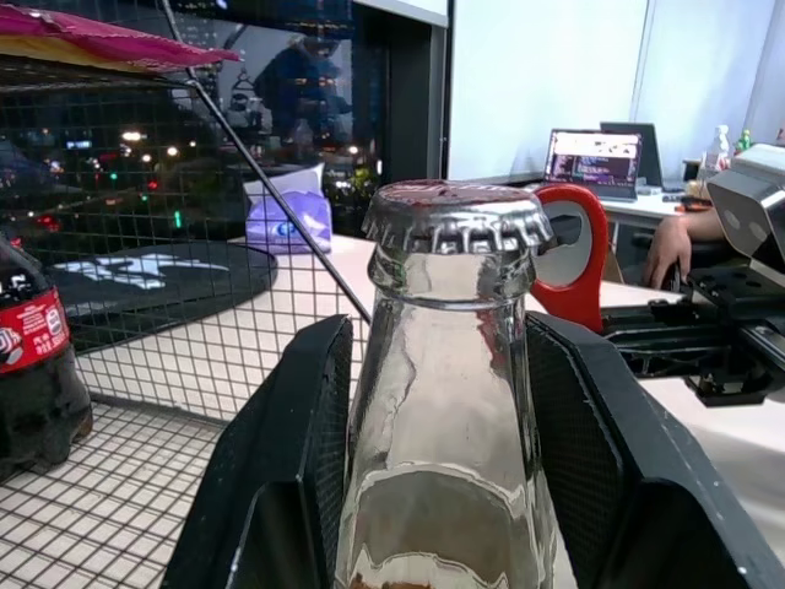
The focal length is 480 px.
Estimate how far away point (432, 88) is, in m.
1.066
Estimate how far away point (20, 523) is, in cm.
22.2
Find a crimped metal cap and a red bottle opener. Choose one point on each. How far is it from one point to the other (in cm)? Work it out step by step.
Crimped metal cap: at (421, 215), depth ≈ 7.9 cm
Red bottle opener: at (573, 301), depth ≈ 20.5 cm
Offset across the image ≈ 7.4 cm
Depth offset = 20.5 - 7.9 = 12.6 cm
Distance = sqrt(offset across the image^2 + depth offset^2) = sqrt(7.4^2 + 12.6^2) = 14.6 cm
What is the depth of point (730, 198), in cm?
19.8
